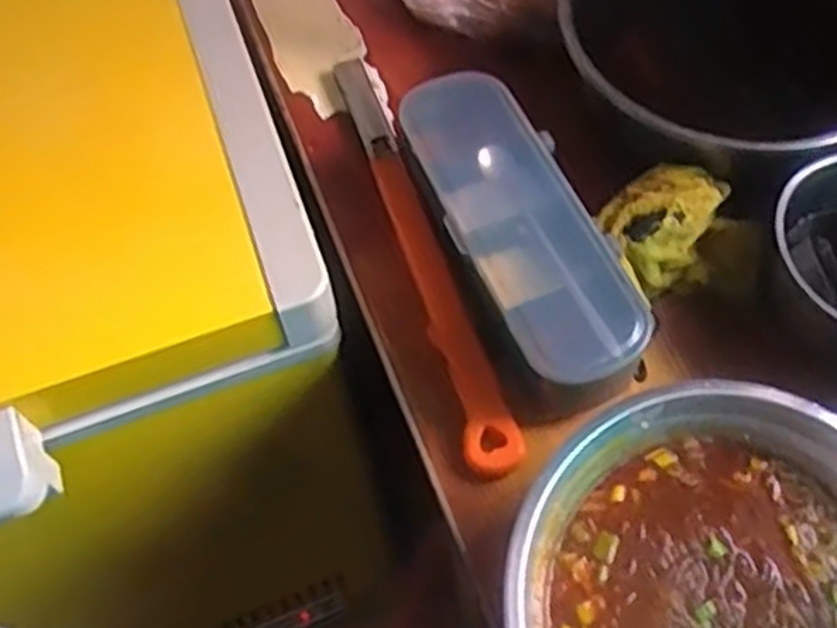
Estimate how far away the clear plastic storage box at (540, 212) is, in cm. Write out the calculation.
Opposite edges: (430, 79), (612, 378)
Actual size ≈ 25.0 cm
Size in pixels = √((612 − 430)² + (378 − 79)²) = 350 px
Focal length ≈ 890 px
Depth = focal length × actual size ÷ size in pixels = 890 × 25.0 ÷ 350 = 63.6 cm
